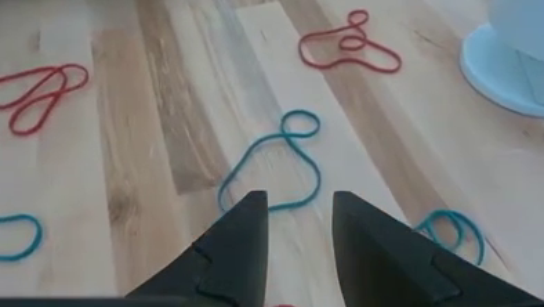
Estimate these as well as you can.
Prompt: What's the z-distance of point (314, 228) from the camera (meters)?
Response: About 0.27 meters.

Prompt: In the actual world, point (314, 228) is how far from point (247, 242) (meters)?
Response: About 0.20 meters.

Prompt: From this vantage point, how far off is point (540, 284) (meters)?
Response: About 0.26 meters.

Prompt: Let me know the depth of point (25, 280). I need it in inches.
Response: About 10 inches.

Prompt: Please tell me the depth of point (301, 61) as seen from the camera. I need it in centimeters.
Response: About 37 centimeters.

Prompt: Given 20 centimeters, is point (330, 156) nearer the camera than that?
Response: Nope.

